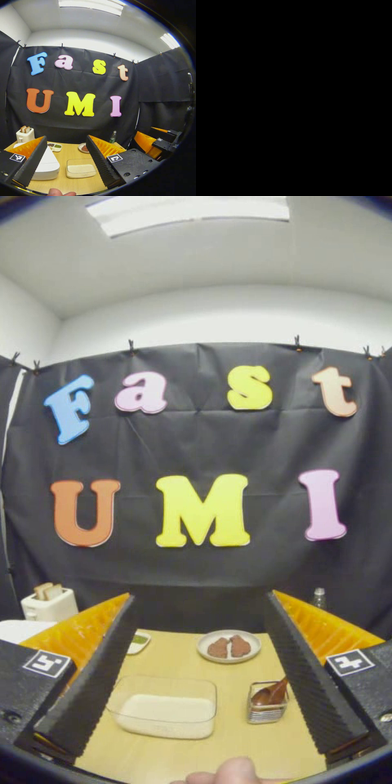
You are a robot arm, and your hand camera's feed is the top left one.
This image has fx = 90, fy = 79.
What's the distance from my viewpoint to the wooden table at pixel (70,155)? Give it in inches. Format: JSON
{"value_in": 20.9}
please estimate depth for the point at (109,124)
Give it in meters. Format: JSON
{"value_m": 1.002}
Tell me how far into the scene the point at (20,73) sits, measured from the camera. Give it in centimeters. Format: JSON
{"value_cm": 64.6}
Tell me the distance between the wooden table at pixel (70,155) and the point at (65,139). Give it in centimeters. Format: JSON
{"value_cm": 30.6}
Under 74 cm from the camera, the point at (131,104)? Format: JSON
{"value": false}
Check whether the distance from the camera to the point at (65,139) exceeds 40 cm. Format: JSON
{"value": true}
